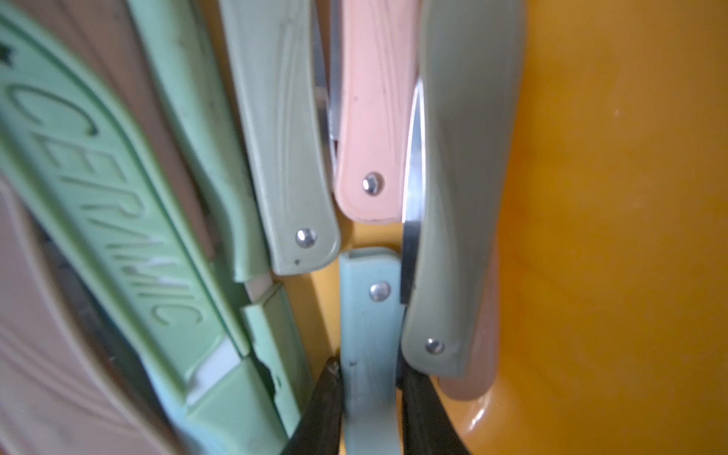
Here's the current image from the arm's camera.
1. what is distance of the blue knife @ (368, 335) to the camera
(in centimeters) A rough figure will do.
Approx. 8 centimeters.
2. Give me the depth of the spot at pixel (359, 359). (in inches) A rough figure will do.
Approx. 3 inches.
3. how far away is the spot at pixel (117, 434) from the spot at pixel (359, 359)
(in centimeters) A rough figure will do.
Approx. 6 centimeters.
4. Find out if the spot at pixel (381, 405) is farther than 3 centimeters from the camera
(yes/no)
Yes.
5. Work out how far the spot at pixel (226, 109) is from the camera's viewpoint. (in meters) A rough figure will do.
Approx. 0.06 meters.
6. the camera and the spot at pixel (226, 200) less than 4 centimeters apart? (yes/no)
No.
